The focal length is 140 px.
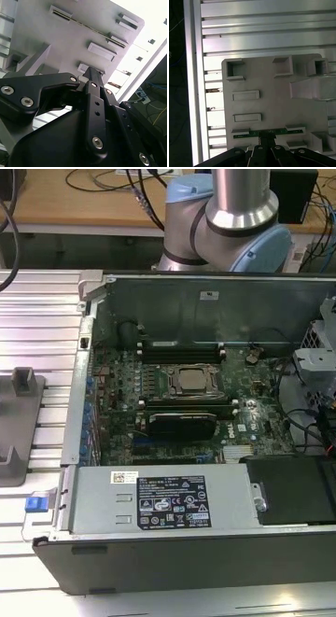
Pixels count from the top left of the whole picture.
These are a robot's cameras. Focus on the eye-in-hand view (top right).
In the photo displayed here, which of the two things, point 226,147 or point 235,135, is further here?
point 226,147

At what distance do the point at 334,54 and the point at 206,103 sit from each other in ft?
0.993

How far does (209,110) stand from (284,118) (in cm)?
16.2

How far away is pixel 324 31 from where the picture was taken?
0.303 meters

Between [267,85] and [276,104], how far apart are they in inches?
1.75

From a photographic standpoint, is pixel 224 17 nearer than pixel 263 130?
No

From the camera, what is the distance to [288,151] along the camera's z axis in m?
0.109

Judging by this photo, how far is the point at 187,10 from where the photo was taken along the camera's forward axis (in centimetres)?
30.9

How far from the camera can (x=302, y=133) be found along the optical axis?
26.1 centimetres

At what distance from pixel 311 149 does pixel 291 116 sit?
3.19 inches

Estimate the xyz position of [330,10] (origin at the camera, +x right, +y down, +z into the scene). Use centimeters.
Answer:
(17.8, -16.7, 30.6)

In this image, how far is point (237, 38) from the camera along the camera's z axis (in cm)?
30.6

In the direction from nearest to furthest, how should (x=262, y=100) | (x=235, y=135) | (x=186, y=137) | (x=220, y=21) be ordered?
1. (x=235, y=135)
2. (x=262, y=100)
3. (x=220, y=21)
4. (x=186, y=137)

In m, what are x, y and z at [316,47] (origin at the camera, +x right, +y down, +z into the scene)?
(0.143, -0.081, 0.302)

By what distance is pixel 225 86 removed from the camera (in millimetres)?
292

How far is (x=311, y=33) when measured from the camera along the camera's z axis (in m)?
0.303

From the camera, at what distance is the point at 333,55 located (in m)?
0.299
